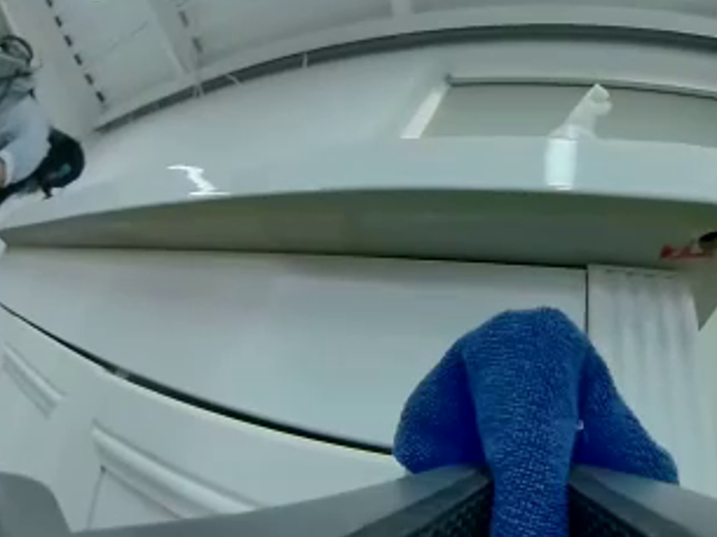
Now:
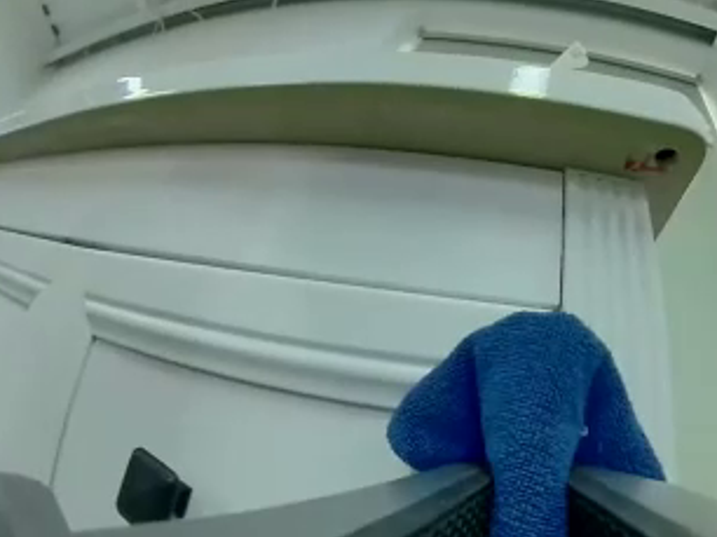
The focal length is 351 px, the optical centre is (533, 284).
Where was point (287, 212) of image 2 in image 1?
[277, 341]
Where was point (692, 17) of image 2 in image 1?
[716, 32]
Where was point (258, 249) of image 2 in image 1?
[249, 388]
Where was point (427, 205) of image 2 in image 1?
[425, 331]
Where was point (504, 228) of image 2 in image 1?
hidden
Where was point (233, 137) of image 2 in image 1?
[228, 244]
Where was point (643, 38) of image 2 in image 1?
[668, 60]
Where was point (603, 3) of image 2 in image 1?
[624, 30]
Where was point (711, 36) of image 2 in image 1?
out of view
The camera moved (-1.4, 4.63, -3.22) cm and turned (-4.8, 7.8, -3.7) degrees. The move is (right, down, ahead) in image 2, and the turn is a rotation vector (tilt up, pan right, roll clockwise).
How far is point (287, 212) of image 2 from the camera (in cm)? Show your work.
In image 1: (277, 341)
Lens distortion: too large to triangulate
Depth ≈ 16.6 cm
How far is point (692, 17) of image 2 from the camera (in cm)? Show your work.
In image 1: (716, 32)
Lens distortion: too large to triangulate
Depth ≈ 160.2 cm
